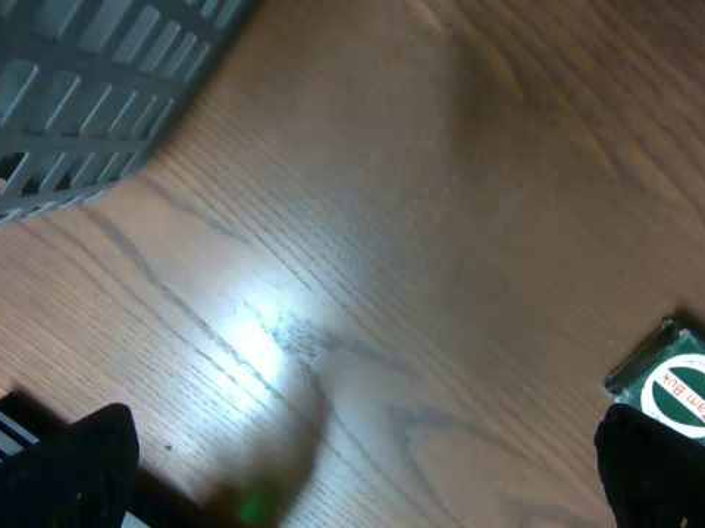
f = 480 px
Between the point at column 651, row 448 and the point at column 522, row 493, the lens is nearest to the point at column 651, row 448.
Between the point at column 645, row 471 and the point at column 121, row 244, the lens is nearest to the point at column 645, row 471.
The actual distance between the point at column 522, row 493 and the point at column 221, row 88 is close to 35.0 centimeters.
